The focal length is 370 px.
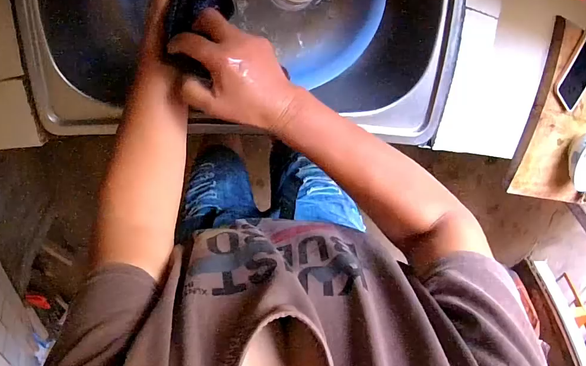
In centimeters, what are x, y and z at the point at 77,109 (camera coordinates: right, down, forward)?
(-25.9, -9.6, 38.9)

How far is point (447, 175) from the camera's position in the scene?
1406 mm

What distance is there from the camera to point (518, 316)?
22.7 centimetres

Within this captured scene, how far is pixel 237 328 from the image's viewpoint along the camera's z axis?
25.0cm

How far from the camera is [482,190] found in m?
1.488

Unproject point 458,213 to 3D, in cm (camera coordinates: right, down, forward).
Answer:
(16.8, 2.7, 33.9)

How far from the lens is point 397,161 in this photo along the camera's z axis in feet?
1.172

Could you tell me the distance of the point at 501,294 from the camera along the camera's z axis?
0.808 ft

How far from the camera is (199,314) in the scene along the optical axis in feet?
0.826

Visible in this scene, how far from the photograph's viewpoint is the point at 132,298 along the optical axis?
0.813ft

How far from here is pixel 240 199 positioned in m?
0.738
